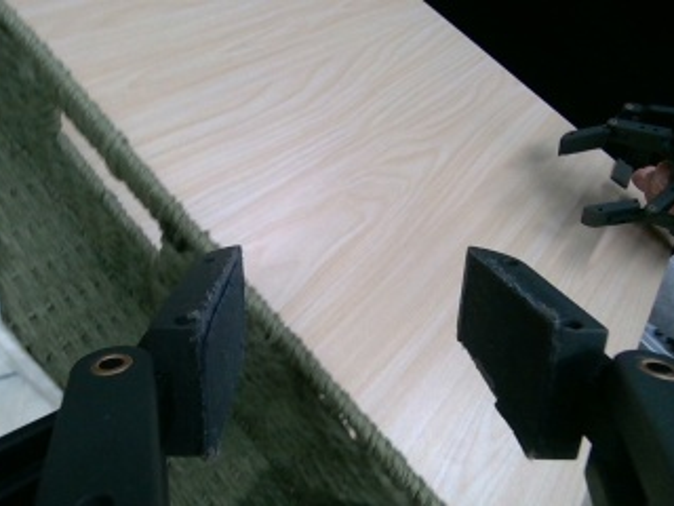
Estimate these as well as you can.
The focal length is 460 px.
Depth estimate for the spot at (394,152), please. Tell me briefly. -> The depth at the spot at (394,152) is 40.4 centimetres.
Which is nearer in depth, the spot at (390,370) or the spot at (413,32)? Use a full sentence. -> In the comparison between the spot at (390,370) and the spot at (413,32), the closer to the camera is the spot at (390,370).
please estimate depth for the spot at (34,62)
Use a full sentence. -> Seen from the camera, the spot at (34,62) lies at a depth of 17.1 centimetres.
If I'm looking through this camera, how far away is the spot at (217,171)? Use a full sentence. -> The spot at (217,171) lies at roughly 31.9 centimetres from the camera.
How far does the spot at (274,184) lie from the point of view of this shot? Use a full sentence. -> The z-distance from the camera to the spot at (274,184) is 33.2 centimetres.
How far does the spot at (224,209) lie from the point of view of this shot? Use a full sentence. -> The picture puts the spot at (224,209) at a depth of 30.5 centimetres.
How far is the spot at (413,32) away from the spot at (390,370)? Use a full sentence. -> The Euclidean distance from the spot at (413,32) to the spot at (390,370) measures 40.4 centimetres.
